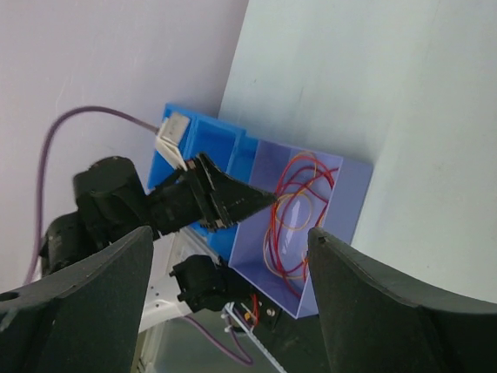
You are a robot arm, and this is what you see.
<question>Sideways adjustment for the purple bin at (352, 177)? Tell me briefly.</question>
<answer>Roughly 16 centimeters to the right.</answer>
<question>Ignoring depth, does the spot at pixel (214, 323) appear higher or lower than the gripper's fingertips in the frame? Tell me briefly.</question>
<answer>In the frame, the spot at pixel (214, 323) appears lower than the gripper's fingertips.</answer>
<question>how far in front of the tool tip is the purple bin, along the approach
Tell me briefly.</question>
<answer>Roughly 22 centimeters.</answer>
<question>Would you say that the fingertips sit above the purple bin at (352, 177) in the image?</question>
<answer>No.</answer>
